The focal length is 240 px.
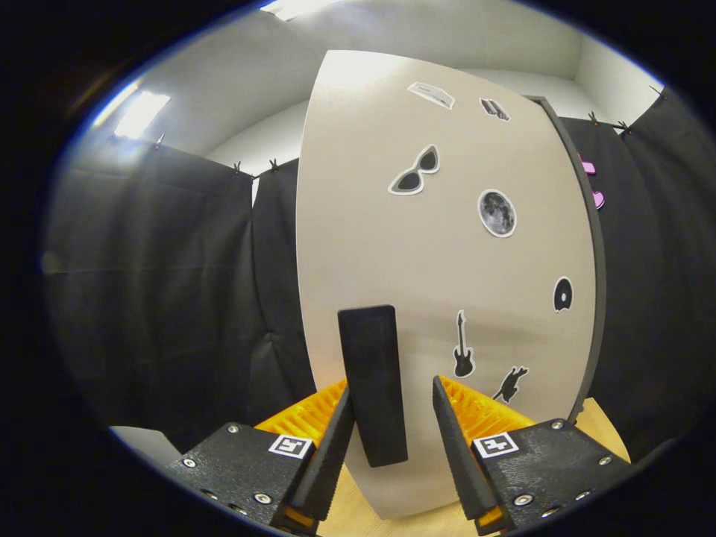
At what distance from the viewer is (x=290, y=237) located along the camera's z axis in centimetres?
117.5

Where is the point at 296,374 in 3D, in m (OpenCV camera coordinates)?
(-0.327, 0.595, 1.089)

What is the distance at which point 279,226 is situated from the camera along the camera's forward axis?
1.205 m

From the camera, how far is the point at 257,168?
4.529 feet

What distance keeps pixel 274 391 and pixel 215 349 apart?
37.9 centimetres

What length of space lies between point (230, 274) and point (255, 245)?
0.755 feet

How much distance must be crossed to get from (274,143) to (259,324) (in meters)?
1.283

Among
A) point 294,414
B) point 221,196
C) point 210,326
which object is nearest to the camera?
point 294,414

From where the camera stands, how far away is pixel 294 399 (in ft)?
3.525

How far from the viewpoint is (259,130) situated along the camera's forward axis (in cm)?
149.6

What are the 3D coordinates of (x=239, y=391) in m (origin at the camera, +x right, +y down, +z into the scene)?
(-0.593, 0.642, 0.915)

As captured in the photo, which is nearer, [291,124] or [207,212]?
[207,212]

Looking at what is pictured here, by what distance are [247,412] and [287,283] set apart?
77.6 centimetres

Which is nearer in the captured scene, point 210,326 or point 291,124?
point 210,326

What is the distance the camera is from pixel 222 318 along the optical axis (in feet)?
3.286

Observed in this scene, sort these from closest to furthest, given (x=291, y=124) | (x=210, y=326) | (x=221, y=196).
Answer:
1. (x=210, y=326)
2. (x=221, y=196)
3. (x=291, y=124)

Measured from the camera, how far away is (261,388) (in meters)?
0.999

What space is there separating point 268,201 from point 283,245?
13.22 inches

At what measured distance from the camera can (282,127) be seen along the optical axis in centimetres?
138.8

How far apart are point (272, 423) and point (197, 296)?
3.554 feet

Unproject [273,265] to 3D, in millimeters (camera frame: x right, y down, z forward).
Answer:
(-429, -22, 1185)

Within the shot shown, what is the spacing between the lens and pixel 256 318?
112.7 cm

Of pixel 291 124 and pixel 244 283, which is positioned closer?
pixel 244 283
